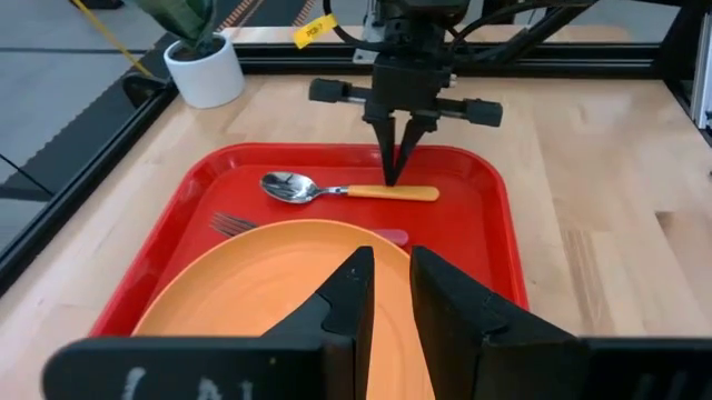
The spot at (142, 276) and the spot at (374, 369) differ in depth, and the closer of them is the spot at (374, 369).
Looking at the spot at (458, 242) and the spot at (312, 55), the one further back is the spot at (312, 55).
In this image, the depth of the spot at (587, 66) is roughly 50.4 centimetres.
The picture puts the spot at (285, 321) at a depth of 6.3 centimetres.
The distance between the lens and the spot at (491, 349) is 5.5 centimetres.
